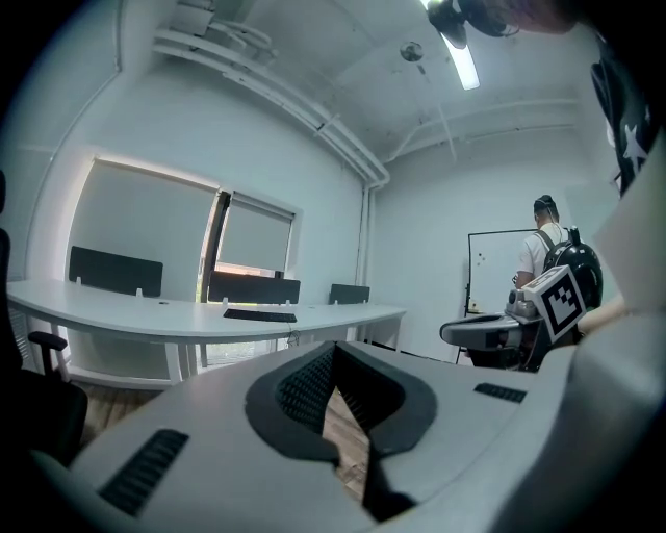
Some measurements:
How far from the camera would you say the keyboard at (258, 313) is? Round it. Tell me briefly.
Depth: 3ft.

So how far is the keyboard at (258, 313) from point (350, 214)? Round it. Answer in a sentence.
I'd say 6ft.

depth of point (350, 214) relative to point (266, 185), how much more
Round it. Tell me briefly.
Close to 3ft.

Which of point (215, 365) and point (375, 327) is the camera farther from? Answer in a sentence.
Point (375, 327) is the farther one.

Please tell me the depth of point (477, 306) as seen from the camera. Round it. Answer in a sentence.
It's roughly 4ft from the lens.

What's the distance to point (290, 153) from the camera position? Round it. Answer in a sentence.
Its depth is about 5ft.

